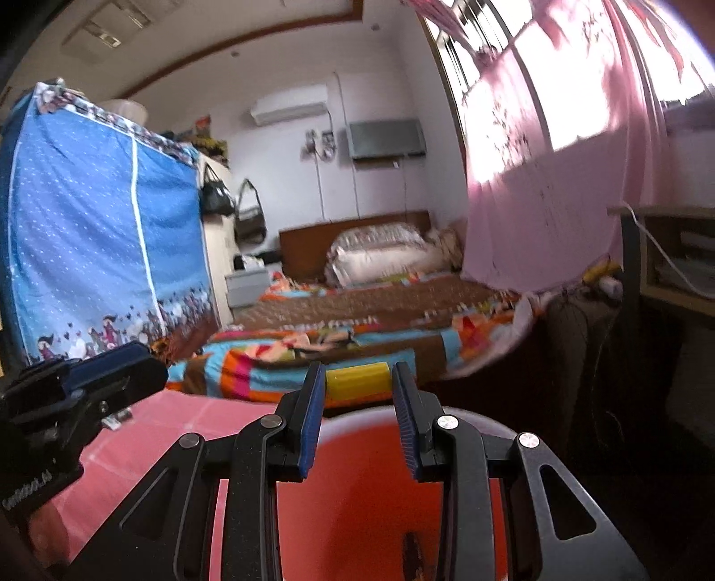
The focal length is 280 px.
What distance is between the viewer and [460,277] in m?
1.610

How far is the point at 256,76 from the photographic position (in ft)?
7.165

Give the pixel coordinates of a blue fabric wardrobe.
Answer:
(98, 233)

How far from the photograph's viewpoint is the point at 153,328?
1.079 meters

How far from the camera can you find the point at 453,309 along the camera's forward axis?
1012 millimetres

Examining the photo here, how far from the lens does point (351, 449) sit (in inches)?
11.52

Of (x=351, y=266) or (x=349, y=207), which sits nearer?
(x=351, y=266)

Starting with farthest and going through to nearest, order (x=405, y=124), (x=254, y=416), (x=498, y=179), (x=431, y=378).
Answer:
1. (x=405, y=124)
2. (x=498, y=179)
3. (x=431, y=378)
4. (x=254, y=416)

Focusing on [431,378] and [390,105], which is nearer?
[431,378]

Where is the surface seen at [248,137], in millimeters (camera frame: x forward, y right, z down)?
(2350, -1098, -1669)

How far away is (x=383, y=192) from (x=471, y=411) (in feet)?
7.520

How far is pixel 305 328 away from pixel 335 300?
20.05 inches

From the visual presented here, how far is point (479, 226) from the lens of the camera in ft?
4.815

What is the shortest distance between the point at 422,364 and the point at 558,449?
18.04 inches

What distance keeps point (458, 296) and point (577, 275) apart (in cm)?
55.2

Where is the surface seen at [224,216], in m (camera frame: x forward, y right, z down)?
(2.177, -1.149, -0.721)

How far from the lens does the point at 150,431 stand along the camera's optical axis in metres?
0.241

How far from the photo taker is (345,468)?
0.947 ft
